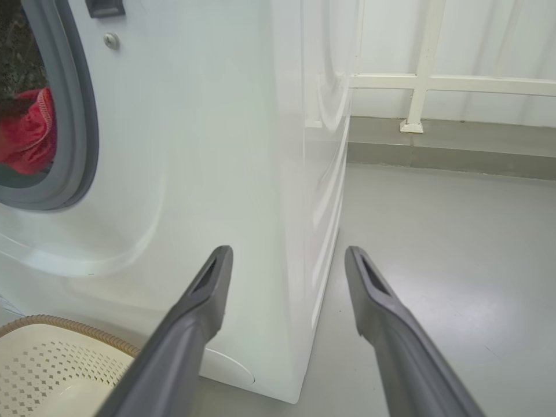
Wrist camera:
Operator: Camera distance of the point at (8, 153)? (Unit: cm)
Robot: Around 31.0 centimeters
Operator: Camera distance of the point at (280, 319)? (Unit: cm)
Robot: Around 25.6 centimeters
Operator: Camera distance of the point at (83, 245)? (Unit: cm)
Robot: Around 31.7 centimeters
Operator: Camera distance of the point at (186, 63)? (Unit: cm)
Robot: Around 14.5 centimeters
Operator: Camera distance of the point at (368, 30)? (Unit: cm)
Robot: Around 99.7 centimeters
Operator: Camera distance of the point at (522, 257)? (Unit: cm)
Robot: Around 63.1 centimeters
